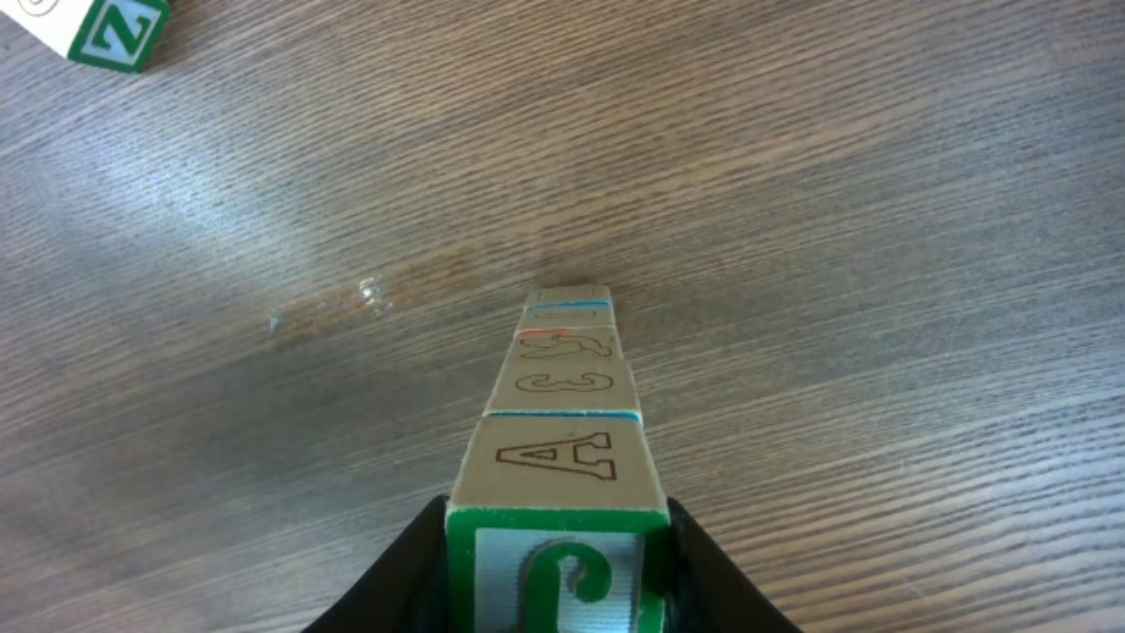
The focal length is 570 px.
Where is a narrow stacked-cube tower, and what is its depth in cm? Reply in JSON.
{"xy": [556, 516], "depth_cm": 7.6}
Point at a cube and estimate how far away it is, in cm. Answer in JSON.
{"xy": [99, 32], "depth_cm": 18.6}
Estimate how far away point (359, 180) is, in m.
0.216
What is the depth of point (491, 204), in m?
0.216
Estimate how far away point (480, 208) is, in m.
0.216
